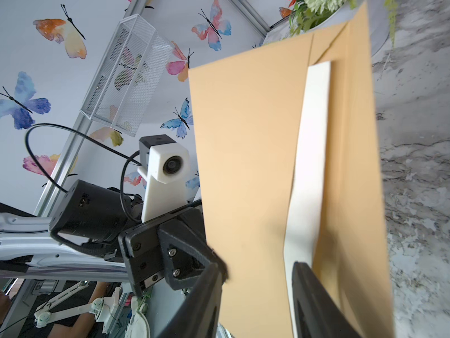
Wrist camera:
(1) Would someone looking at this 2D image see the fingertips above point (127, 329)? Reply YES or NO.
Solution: YES.
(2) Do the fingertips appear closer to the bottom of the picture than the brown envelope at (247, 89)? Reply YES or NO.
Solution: YES.
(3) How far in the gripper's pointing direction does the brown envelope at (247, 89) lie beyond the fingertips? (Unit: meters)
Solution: I'd say 0.045 m.
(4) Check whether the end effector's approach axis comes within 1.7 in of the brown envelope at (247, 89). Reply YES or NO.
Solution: NO.
